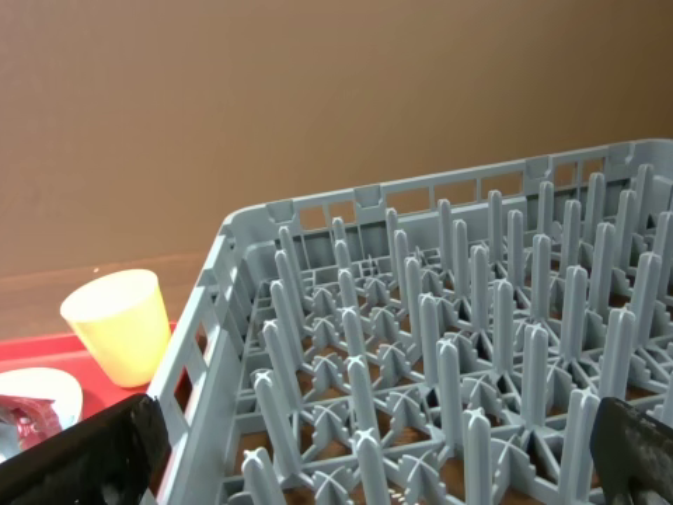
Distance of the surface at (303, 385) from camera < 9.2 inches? no
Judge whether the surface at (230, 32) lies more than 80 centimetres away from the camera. no
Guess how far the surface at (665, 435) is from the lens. 7 centimetres
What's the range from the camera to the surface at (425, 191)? 51 centimetres
